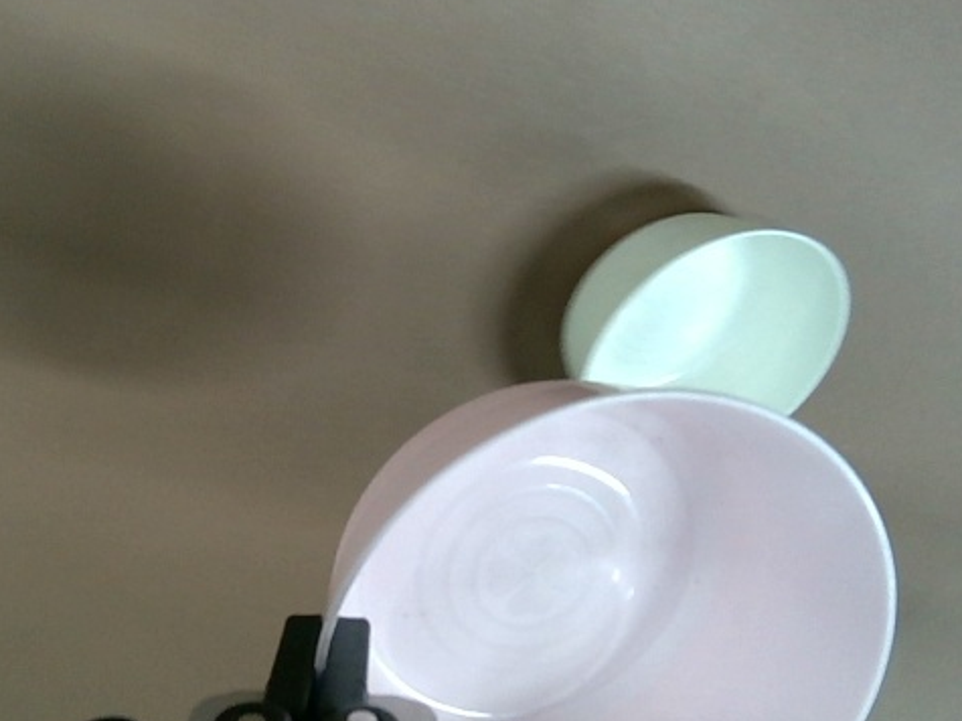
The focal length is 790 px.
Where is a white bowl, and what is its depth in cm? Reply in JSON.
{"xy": [645, 580], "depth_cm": 19.8}
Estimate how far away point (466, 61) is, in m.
0.27
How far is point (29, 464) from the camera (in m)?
0.32
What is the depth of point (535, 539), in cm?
19.1
